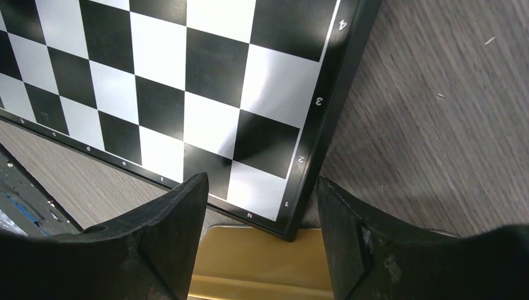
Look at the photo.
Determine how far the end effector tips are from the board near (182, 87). 2.7in
